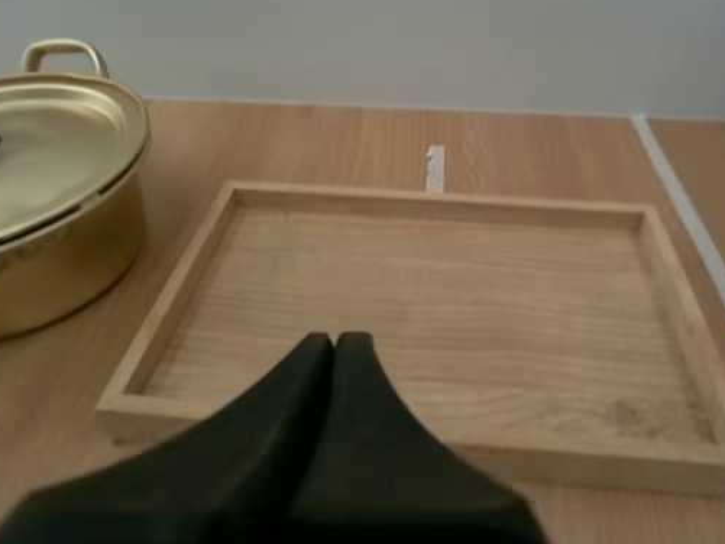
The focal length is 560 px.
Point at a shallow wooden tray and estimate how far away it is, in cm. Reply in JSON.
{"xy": [433, 201], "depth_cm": 33.6}
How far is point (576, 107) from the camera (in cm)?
46.3
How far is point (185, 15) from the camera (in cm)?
44.0
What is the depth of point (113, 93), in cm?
33.1
